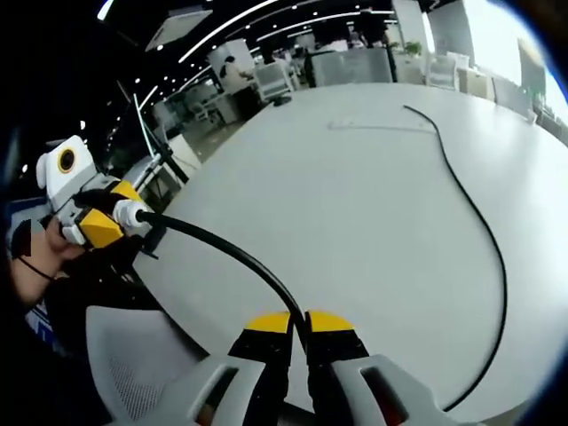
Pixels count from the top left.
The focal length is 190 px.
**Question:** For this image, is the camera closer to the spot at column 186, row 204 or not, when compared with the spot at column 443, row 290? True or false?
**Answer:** false

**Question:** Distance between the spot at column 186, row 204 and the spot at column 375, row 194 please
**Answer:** 476 mm

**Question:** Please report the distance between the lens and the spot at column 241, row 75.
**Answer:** 2403 mm

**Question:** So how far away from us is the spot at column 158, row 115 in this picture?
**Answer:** 3342 mm

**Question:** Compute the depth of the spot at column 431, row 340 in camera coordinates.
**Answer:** 129 mm

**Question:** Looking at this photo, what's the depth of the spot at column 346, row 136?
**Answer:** 422 mm

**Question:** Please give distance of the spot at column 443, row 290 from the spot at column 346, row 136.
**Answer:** 398 mm

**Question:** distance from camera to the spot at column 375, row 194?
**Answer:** 279 mm

